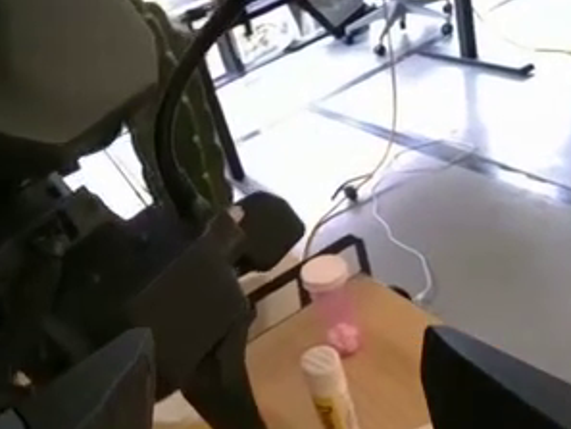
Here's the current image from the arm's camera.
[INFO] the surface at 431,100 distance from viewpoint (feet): 9.9
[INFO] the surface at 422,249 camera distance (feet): 6.9
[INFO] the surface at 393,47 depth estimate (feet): 12.0
